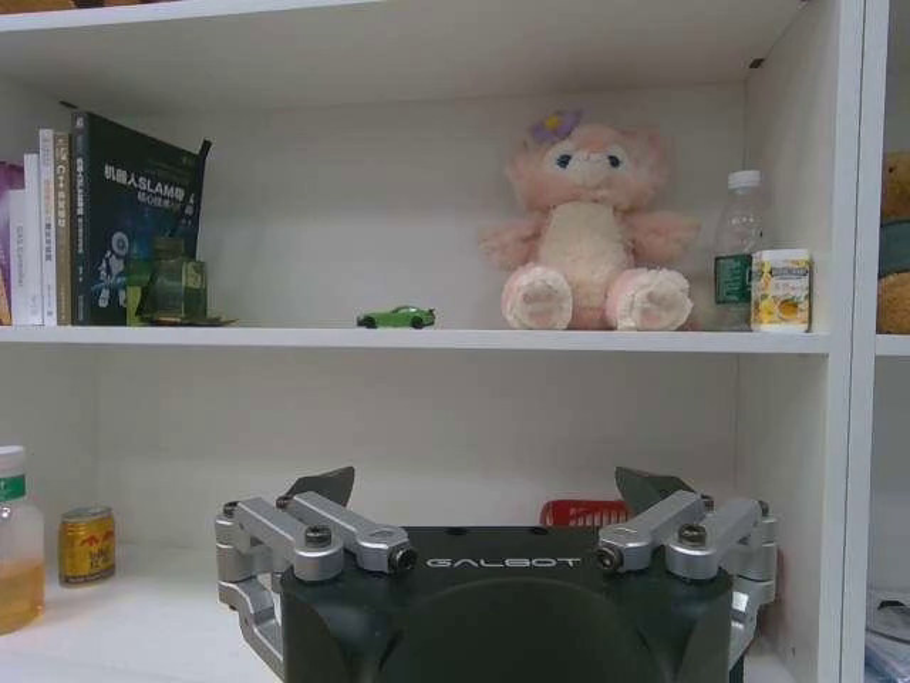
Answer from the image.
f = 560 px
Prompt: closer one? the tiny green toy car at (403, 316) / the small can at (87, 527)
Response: tiny green toy car

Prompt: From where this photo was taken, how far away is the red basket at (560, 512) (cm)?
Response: 74.4

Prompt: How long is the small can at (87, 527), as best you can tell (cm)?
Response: 9.9

